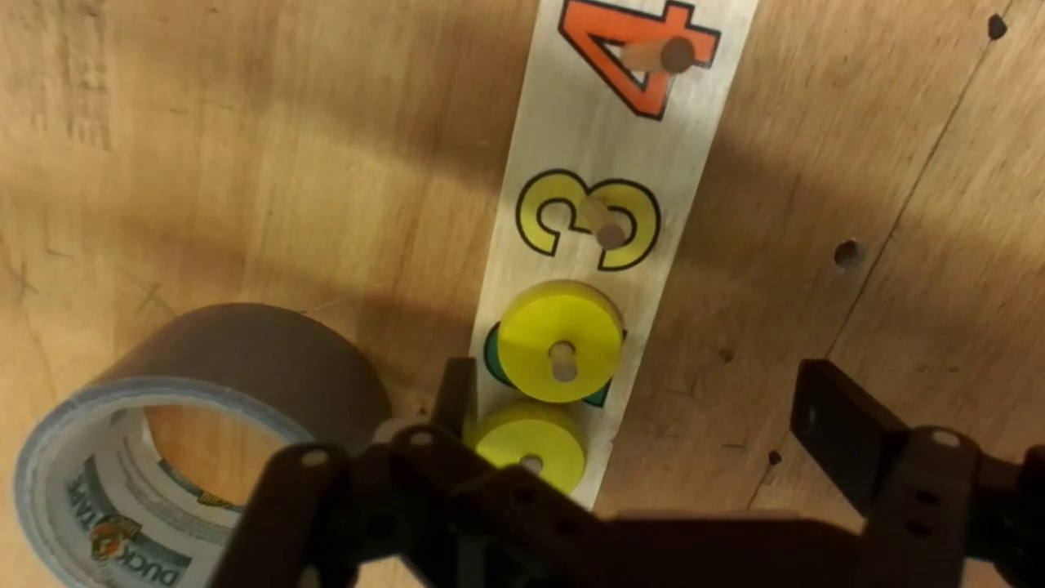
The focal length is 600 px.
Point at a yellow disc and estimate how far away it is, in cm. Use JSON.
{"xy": [560, 313], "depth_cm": 17.9}
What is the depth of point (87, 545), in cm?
17.4
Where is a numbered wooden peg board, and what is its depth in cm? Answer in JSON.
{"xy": [615, 123], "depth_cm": 17.1}
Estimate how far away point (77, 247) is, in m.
0.183
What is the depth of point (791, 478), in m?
0.219
